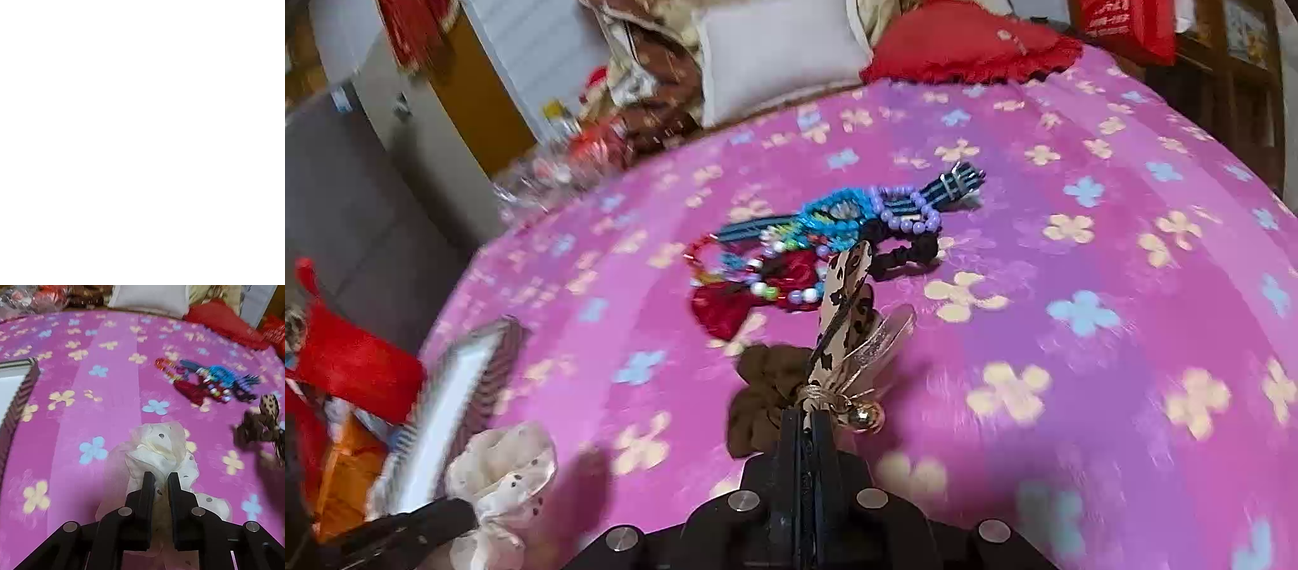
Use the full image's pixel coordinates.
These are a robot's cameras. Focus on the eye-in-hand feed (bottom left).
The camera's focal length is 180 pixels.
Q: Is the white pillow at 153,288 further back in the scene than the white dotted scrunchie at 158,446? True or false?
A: true
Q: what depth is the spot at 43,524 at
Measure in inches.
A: 5.8 in
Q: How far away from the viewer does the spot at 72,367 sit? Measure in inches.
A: 12.2 in
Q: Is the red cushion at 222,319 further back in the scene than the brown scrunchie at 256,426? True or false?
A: true
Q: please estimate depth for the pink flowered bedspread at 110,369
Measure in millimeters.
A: 323 mm
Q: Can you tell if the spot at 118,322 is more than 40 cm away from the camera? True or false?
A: true
